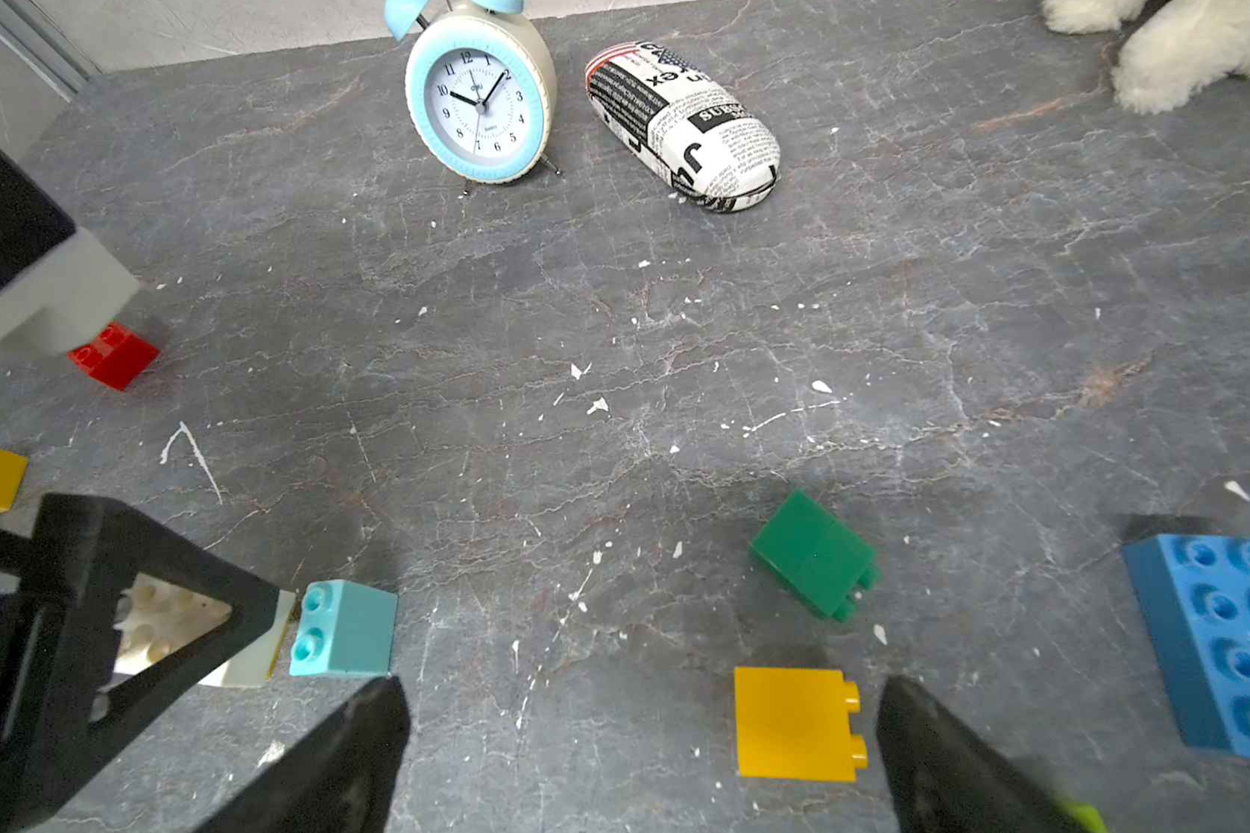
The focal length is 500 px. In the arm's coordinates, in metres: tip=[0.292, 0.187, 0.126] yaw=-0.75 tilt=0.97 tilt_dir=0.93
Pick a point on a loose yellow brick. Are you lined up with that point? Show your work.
Loose yellow brick: pixel (794, 720)
Going straight down, the gripper lands at: (694, 706)
Offset right in the picture ~ 0.035 m
Offset up in the picture ~ -0.004 m
Picture right, in the arm's axes = (cos(yaw), sin(yaw)) = (cos(-0.75), sin(-0.75)) = (0.732, -0.682)
Picture up, in the arm's axes = (-sin(yaw), cos(yaw)) = (0.682, 0.732)
Move = offset right * picture right + offset up * picture up = 0.035 * (0.732, -0.682) + (-0.004) * (0.682, 0.732) = (0.023, -0.027) m
Goal = tip + move = (0.292, 0.187) + (0.023, -0.027) = (0.315, 0.160) m
Length of the move = sqrt(0.023**2 + (-0.027)**2) = 0.035 m
Lined up (within 0.02 m)? 0.035 >= 0.02, so no
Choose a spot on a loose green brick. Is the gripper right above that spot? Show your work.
Loose green brick: pixel (810, 554)
Going straight down, the gripper lands at: (694, 706)
Offset right in the picture ~ 0.048 m
Offset up in the picture ~ 0.050 m
Picture right, in the arm's axes = (cos(yaw), sin(yaw)) = (cos(-0.75), sin(-0.75)) = (0.732, -0.682)
Picture up, in the arm's axes = (-sin(yaw), cos(yaw)) = (0.682, 0.732)
Move = offset right * picture right + offset up * picture up = 0.048 * (0.732, -0.682) + 0.050 * (0.682, 0.732) = (0.069, 0.004) m
Goal = tip + move = (0.292, 0.187) + (0.069, 0.004) = (0.361, 0.191) m
Length of the move = sqrt(0.069**2 + 0.004**2) = 0.069 m
Lined up (within 0.02 m)? 0.069 >= 0.02, so no
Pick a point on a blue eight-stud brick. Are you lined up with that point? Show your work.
Blue eight-stud brick: pixel (1237, 649)
Going straight down, the gripper lands at: (694, 706)
Offset right in the picture ~ 0.174 m
Offset up in the picture ~ 0.017 m
Picture right, in the arm's axes = (cos(yaw), sin(yaw)) = (cos(-0.75), sin(-0.75)) = (0.732, -0.682)
Picture up, in the arm's axes = (-sin(yaw), cos(yaw)) = (0.682, 0.732)
Move = offset right * picture right + offset up * picture up = 0.174 * (0.732, -0.682) + 0.017 * (0.682, 0.732) = (0.139, -0.106) m
Goal = tip + move = (0.292, 0.187) + (0.139, -0.106) = (0.431, 0.081) m
Length of the move = sqrt(0.139**2 + (-0.106)**2) = 0.175 m
Lined up (within 0.02 m)? 0.175 >= 0.02, so no
